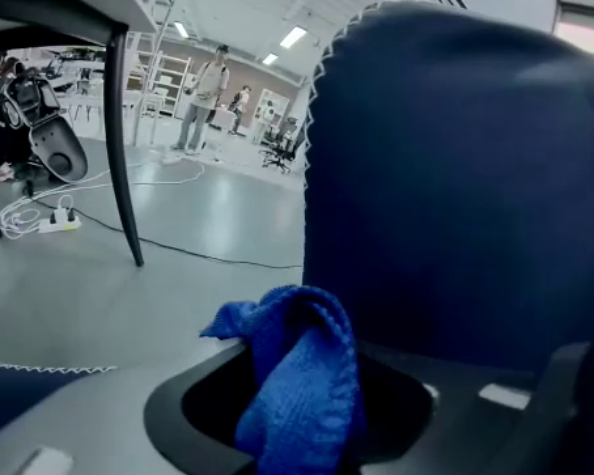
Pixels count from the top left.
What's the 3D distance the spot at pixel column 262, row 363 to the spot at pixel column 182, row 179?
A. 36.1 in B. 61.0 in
B
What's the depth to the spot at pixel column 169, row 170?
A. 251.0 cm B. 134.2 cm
B
